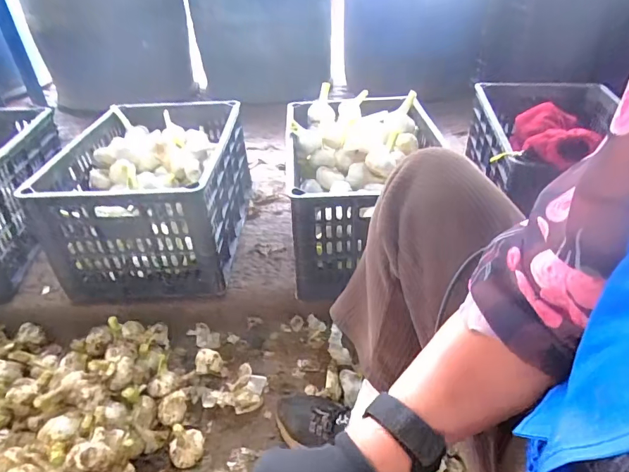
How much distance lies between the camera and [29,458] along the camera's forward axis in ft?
2.00

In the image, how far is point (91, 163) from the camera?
0.90 metres

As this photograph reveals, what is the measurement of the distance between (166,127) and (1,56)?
67.9cm

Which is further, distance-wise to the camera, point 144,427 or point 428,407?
point 144,427

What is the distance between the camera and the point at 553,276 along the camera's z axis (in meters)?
0.27

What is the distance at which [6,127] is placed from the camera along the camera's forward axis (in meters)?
1.12

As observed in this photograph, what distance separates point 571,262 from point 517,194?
59.1cm

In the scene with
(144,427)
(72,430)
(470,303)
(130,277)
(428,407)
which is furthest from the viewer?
(130,277)

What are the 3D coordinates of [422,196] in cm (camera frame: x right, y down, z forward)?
(12.2, -4.4, 47.3)

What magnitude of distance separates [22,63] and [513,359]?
1600 mm

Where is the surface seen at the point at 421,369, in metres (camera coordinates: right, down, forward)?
(0.087, 0.108, 0.343)

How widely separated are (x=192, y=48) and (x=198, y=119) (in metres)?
1.13

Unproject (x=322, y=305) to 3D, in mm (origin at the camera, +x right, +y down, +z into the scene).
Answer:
(16, 135, 830)

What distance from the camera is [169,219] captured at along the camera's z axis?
732mm

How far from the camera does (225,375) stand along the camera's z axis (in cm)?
78.0

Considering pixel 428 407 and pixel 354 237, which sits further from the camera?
pixel 354 237

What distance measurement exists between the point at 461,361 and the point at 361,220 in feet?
1.34

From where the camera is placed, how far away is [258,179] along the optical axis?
1267 millimetres

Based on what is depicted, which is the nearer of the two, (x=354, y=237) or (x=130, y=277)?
(x=354, y=237)

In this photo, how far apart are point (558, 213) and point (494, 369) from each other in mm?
133

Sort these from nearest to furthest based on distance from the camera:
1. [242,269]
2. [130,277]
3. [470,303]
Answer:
[470,303], [130,277], [242,269]

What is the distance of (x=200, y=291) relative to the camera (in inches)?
32.80

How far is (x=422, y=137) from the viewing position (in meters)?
1.02
